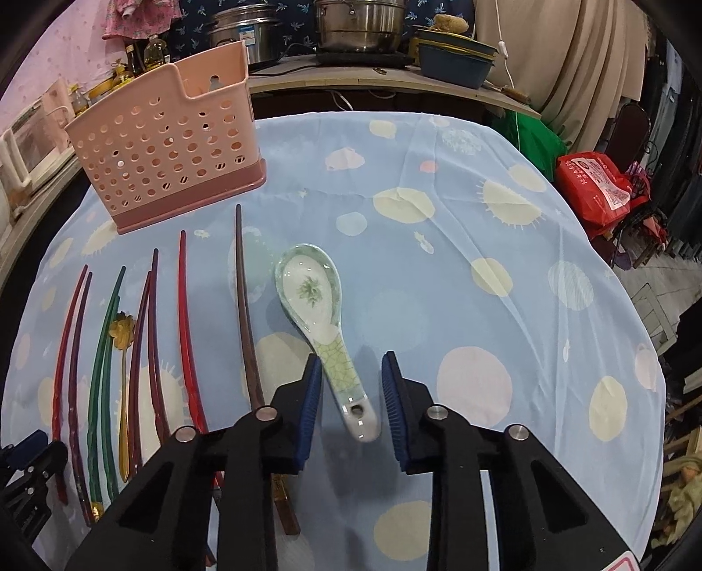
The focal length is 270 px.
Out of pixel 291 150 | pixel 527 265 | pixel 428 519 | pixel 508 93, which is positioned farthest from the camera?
pixel 508 93

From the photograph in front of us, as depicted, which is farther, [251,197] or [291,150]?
[291,150]

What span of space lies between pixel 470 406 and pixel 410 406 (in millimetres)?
65

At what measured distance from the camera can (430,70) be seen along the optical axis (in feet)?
1.672

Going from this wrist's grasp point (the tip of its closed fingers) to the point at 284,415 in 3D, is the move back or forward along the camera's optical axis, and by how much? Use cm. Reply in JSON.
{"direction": "back", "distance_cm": 4.9}

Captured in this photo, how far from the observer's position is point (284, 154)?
27.1 centimetres

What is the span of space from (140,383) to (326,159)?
0.857 ft

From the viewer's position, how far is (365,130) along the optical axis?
0.285 meters

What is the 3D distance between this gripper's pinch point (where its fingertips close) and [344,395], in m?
0.015

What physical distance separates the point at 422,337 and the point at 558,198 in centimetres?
25.7

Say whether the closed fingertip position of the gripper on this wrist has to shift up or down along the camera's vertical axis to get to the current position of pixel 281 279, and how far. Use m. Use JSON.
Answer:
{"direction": "up", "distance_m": 0.046}

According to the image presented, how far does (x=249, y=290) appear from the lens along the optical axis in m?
0.169

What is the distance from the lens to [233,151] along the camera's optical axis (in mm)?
200

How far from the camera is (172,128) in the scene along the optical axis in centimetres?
15.5

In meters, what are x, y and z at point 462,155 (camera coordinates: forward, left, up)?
(0.263, -0.124, 0.159)

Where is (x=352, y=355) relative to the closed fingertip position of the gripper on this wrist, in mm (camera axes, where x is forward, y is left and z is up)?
(16, 2, 4)

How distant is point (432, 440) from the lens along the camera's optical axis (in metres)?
0.070

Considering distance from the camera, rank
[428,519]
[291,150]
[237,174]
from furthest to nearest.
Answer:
[291,150] > [237,174] > [428,519]

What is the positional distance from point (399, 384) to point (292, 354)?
7.1cm

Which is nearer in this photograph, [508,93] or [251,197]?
[251,197]

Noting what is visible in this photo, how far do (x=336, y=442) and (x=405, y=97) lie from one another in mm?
735

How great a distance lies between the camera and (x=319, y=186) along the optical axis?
23.2 centimetres

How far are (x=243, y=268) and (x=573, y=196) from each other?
962mm

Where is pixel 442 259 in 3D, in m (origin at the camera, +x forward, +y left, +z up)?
(0.181, -0.062, 0.025)

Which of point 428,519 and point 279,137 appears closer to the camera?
point 428,519

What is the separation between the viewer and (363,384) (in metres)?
0.135

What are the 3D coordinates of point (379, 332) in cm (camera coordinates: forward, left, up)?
(15.3, -1.5, -2.1)
